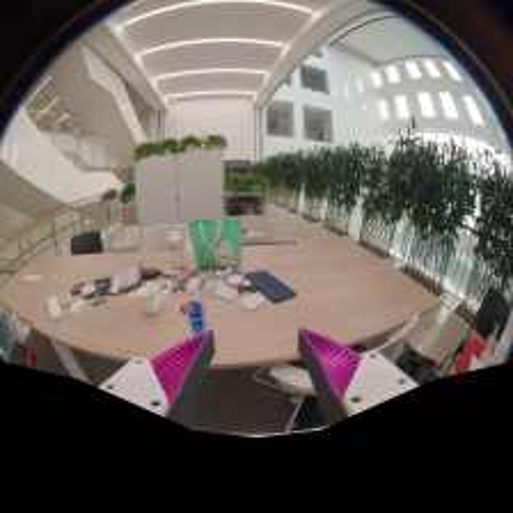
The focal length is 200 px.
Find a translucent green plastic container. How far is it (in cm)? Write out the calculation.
Position in the image: (216, 241)
Opposite edges: (193, 242), (241, 242)
Span in pixels = 241 − 193 = 48 px
Real span ≈ 26.8 cm
Depth = focal length × real span ÷ span in pixels = 200 × 26.8 ÷ 48 = 111.7 cm
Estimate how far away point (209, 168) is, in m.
2.961
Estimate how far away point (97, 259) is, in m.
1.178
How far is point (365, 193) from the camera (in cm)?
254.0
